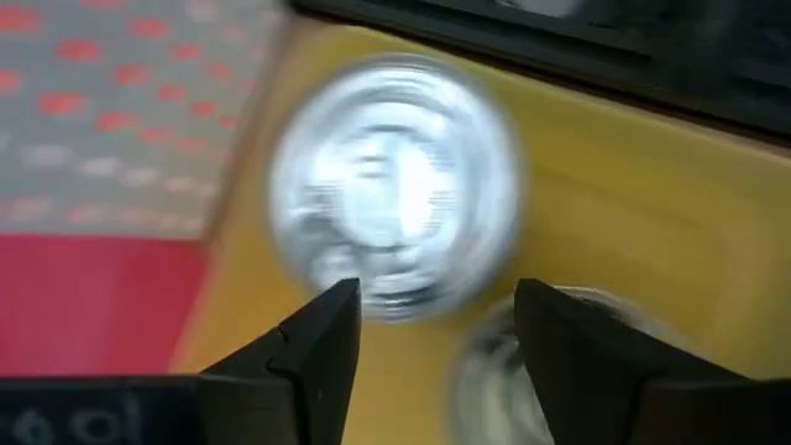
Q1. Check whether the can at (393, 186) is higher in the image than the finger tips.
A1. Yes.

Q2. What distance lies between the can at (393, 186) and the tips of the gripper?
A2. 3.4 cm.

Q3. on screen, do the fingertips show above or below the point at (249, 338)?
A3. Above.

